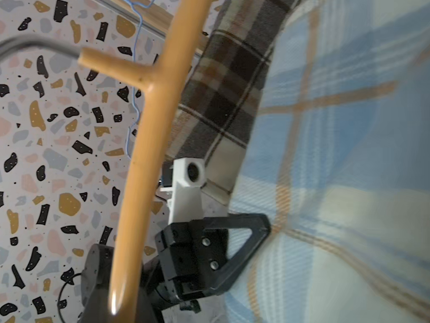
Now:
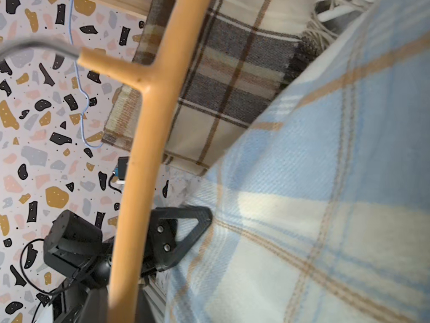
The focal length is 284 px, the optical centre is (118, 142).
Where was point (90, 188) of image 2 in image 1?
[102, 201]
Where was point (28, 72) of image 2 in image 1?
[63, 78]
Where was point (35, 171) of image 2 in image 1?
[53, 175]
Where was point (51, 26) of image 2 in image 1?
[91, 40]
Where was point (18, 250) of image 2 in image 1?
[23, 251]
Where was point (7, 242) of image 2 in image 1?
[13, 240]
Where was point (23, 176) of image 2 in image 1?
[41, 177]
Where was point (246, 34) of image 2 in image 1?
hidden
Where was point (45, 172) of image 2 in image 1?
[62, 177]
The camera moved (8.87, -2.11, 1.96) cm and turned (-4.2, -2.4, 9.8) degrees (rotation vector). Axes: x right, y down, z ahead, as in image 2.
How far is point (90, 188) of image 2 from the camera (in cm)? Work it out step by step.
In image 1: (102, 201)
Lens distortion: small, but non-square pixels can throw off triangulation
Depth ≈ 80.0 cm
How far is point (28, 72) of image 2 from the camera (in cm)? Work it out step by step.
In image 1: (63, 78)
Lens distortion: small, but non-square pixels can throw off triangulation
Depth ≈ 74.9 cm
